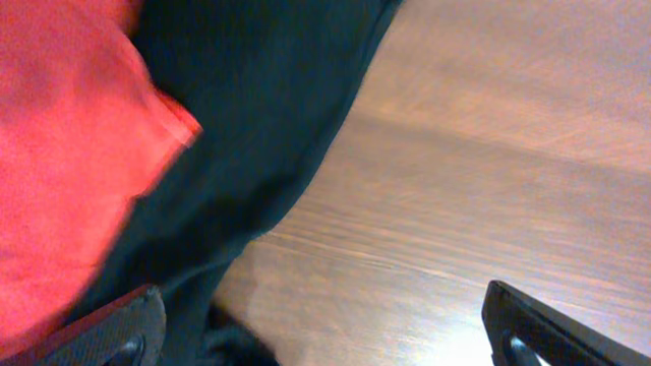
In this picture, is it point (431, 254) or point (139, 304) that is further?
point (431, 254)

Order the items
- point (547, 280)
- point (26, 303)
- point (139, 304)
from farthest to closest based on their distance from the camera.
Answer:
point (547, 280), point (26, 303), point (139, 304)

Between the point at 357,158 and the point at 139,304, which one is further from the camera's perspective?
the point at 357,158

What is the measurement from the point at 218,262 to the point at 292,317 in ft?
0.221

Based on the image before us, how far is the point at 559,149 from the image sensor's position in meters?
0.234

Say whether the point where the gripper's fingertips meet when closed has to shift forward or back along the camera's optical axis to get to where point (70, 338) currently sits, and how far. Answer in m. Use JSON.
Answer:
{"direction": "back", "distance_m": 0.031}

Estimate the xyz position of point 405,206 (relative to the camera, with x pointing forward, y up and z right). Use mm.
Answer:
(229, -16, 55)

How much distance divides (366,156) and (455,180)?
0.212 feet

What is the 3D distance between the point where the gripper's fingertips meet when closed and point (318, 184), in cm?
13.6

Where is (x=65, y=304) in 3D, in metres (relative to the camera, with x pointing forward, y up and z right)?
(0.199, -0.074, -0.159)

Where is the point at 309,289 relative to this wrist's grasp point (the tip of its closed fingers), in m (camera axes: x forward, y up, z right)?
(0.131, -0.038, -0.010)

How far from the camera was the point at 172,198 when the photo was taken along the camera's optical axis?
21.2 centimetres

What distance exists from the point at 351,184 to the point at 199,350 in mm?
139

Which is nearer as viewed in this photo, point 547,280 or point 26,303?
point 26,303

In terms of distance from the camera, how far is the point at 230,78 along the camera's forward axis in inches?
8.40

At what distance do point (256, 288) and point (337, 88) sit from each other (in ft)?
0.478

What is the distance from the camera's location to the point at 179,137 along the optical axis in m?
0.199

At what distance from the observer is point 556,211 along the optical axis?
0.233 metres

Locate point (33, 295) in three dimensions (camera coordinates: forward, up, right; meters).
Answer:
(0.188, -0.064, -0.169)

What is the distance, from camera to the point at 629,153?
0.775ft

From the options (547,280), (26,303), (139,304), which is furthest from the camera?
(547,280)

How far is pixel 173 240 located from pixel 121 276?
0.126 feet

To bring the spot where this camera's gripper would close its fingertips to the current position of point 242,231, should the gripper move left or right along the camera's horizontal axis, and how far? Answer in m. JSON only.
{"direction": "left", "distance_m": 0.051}

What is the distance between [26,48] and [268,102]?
145 mm

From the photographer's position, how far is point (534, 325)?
2.87 inches

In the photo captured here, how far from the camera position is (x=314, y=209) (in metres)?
0.227

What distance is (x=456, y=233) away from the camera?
23.0 centimetres
